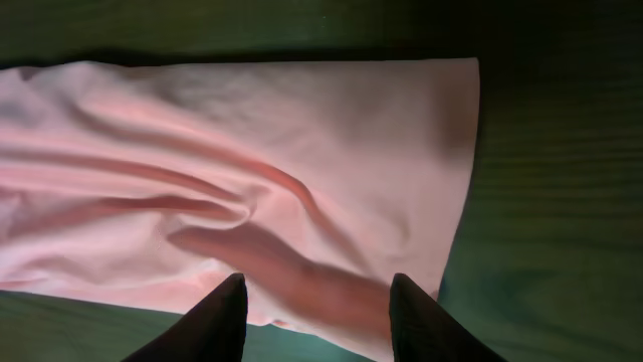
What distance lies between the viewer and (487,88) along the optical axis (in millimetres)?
141

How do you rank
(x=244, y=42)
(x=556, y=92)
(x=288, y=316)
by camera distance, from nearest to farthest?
(x=556, y=92) → (x=244, y=42) → (x=288, y=316)

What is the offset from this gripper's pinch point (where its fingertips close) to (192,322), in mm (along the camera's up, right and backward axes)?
(6, -25, 30)

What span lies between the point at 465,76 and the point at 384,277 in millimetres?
110

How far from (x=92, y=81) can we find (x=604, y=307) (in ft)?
0.941

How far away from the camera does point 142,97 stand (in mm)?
159

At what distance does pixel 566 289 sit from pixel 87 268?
0.925 ft

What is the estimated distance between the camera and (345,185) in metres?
0.157

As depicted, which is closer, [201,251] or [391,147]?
[391,147]

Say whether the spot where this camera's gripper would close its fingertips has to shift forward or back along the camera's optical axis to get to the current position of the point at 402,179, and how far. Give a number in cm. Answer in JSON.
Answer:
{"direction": "forward", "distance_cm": 5.7}

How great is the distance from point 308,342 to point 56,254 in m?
0.178

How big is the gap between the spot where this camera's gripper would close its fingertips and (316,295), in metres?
0.092

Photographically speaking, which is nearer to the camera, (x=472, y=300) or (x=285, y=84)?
(x=285, y=84)

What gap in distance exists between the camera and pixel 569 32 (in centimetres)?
12.7

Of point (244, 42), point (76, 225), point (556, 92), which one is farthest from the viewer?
point (76, 225)

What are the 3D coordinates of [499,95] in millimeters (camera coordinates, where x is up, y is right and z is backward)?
(37, 79, -141)

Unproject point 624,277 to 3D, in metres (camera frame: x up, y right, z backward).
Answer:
(-0.048, 0.150, -0.159)

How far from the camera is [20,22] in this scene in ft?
0.587

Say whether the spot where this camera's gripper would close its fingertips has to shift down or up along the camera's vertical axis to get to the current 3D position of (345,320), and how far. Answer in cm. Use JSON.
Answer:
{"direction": "down", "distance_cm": 4.3}

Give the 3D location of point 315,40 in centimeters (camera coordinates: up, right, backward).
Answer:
(6.3, -0.1, -14.9)

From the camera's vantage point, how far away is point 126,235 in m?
0.191

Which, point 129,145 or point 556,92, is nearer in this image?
point 556,92

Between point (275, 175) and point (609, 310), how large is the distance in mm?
186

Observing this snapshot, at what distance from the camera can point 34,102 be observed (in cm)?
17.5

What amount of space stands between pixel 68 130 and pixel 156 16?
0.254ft

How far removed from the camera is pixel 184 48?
0.538 feet

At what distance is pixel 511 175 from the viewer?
0.500ft
